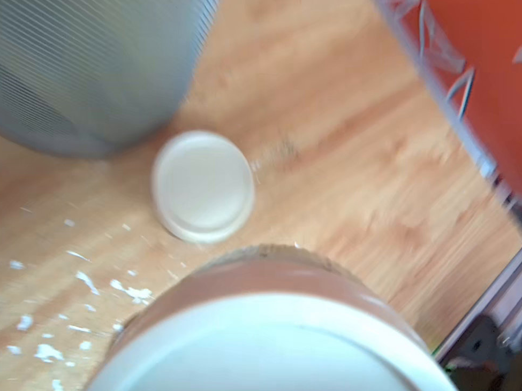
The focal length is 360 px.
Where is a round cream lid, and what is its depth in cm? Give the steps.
Position in the image: (203, 190)
Endpoints: (203, 131), (203, 242)
Apparent size = 242 - 131 = 111 px
Actual size ≈ 8.4 cm
Depth = focal length * actual size / apparent size = 360 * 8.4 / 111 = 27.2 cm
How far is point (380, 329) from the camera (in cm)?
6.0
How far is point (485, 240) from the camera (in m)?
0.475
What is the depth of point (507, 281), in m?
0.471
